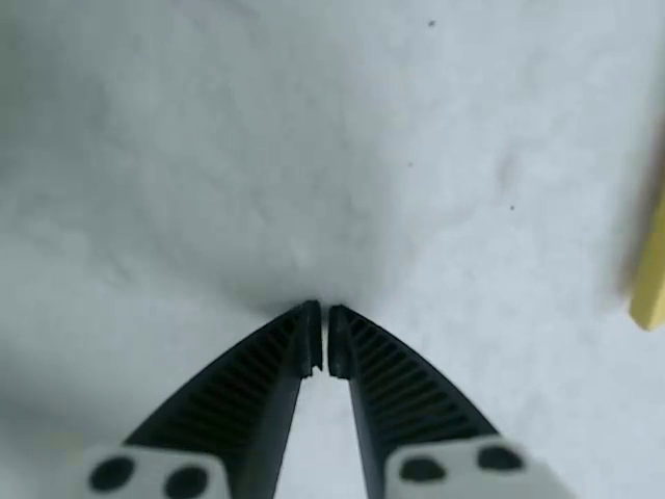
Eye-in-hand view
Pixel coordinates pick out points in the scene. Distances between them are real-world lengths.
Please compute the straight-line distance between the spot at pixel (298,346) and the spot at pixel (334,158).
roughly 46 millimetres
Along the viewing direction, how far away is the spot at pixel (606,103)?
roughly 104 millimetres
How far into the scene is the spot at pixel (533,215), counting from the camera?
roughly 116 millimetres
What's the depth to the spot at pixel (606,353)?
roughly 133 millimetres
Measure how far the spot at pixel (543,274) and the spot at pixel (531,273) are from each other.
roughly 3 millimetres
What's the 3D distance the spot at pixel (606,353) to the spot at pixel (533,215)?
roughly 50 millimetres
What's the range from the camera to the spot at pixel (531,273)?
roughly 122 millimetres
